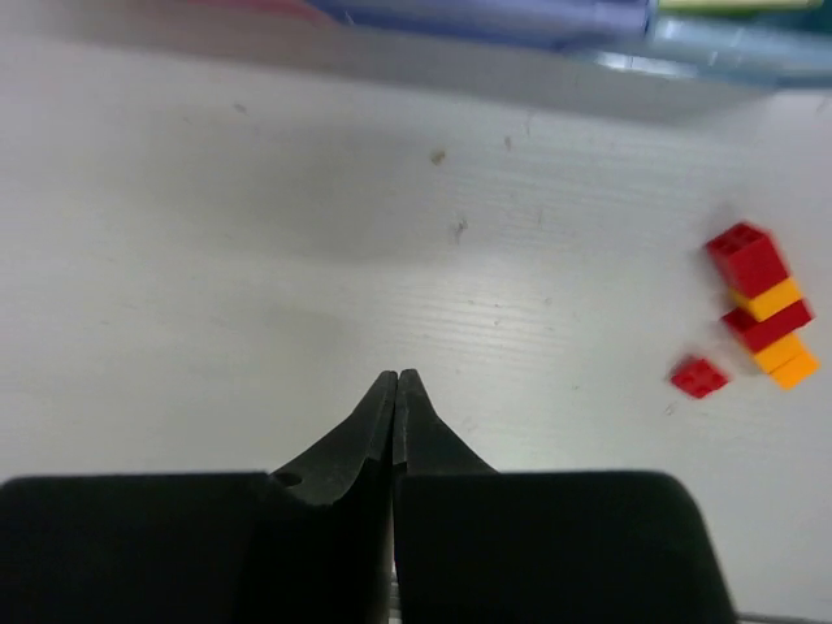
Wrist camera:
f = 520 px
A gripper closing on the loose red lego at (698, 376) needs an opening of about 18 millimetres.
